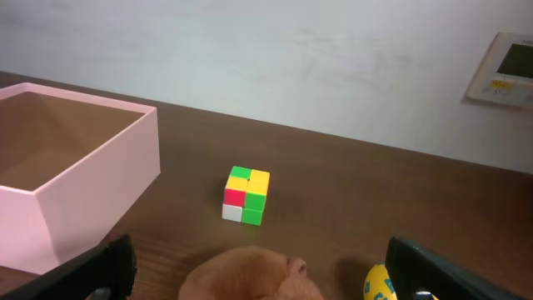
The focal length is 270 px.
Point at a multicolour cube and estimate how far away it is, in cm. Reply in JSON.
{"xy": [246, 186], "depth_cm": 32.7}
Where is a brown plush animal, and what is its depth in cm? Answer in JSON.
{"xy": [251, 273], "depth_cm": 21.3}
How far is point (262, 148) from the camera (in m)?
0.519
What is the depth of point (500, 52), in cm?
49.1
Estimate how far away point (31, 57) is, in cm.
64.7
